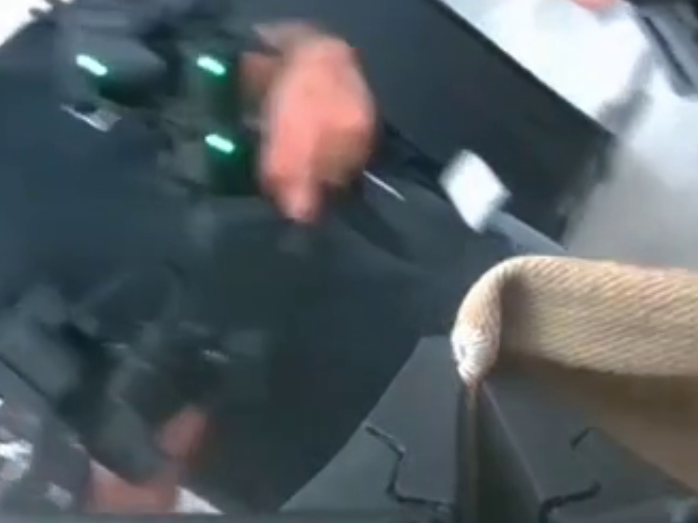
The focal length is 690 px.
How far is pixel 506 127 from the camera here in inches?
91.47

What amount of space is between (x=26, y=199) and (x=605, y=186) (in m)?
2.132

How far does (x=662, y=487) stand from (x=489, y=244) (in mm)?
1498

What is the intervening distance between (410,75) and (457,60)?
0.647 ft

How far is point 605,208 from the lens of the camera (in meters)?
2.334

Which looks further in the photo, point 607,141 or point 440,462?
point 607,141

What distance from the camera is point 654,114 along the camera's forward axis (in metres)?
2.390

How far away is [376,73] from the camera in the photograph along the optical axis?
7.022 feet

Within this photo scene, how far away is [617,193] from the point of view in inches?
91.25

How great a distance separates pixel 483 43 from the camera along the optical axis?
7.616 ft

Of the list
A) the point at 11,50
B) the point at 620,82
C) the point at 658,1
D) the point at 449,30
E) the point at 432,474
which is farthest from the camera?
the point at 620,82

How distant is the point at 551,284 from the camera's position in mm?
92

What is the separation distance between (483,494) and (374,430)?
22 millimetres

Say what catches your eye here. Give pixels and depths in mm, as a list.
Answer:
- tan hat (509,325): 96 mm

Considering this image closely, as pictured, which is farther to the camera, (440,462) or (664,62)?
(664,62)

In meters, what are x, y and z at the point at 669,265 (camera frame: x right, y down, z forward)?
(0.894, 0.012, 1.870)

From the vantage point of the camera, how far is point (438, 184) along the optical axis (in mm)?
1631

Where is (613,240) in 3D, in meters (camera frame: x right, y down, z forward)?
(0.859, -0.069, 2.185)
